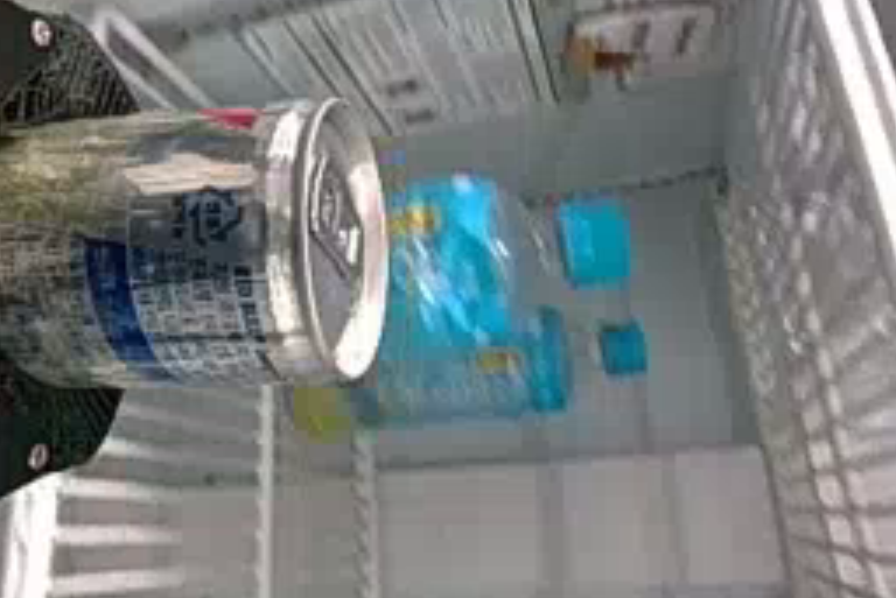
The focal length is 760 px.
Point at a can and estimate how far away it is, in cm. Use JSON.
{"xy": [145, 250], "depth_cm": 12.4}
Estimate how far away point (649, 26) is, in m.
0.374
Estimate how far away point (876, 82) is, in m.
0.215
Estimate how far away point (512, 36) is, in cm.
38.8
